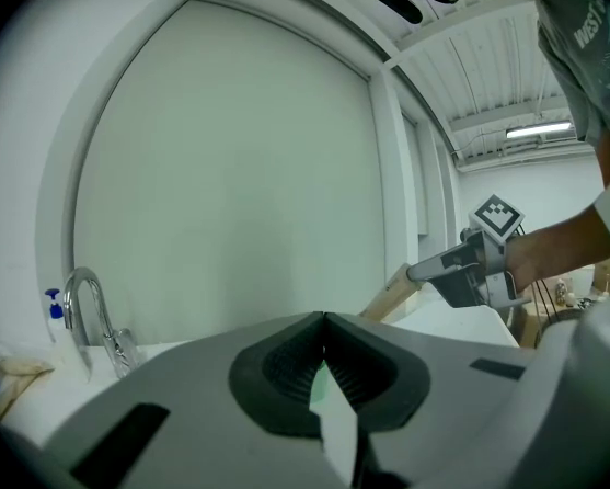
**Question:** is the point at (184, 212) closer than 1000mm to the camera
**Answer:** Yes

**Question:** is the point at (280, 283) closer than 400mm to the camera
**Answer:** No

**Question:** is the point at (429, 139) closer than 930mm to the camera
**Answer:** No

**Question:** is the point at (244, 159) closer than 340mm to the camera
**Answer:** No

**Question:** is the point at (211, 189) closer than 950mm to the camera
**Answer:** Yes

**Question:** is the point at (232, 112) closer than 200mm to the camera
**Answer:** No

